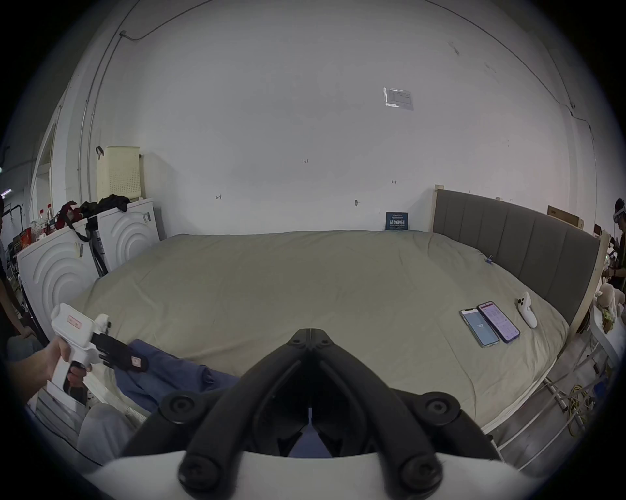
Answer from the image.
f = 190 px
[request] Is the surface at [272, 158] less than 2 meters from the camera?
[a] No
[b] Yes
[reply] [b] Yes
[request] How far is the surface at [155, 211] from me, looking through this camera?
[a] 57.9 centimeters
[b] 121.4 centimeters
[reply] [b] 121.4 centimeters
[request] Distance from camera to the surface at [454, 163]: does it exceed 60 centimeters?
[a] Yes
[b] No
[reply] [a] Yes
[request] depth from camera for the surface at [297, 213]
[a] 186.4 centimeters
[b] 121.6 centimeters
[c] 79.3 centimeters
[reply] [b] 121.6 centimeters
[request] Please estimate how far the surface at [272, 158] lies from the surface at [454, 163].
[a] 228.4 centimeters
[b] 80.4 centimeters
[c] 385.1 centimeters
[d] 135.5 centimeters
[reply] [d] 135.5 centimeters
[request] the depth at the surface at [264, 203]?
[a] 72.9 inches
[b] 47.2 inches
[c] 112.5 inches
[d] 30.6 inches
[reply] [b] 47.2 inches
